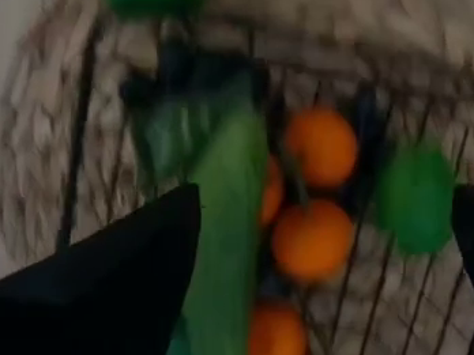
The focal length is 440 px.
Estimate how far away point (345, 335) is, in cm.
33.3
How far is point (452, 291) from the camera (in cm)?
33.4
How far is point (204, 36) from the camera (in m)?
0.289
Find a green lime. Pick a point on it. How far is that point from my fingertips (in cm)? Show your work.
Where the fingertips would meet: pixel (332, 207), depth ≈ 11.0 cm
Green lime: pixel (417, 180), depth ≈ 25.5 cm
Forward = object depth − fingertip depth = 25.5 − 11.0 = 14.5 cm
Right of the fingertips ≈ 6.3 cm
Down from the fingertips ≈ 1.0 cm
Total distance = √(forward² + right² + down²) = √(14.5² + 6.3² + 1.0²) = 15.8 cm
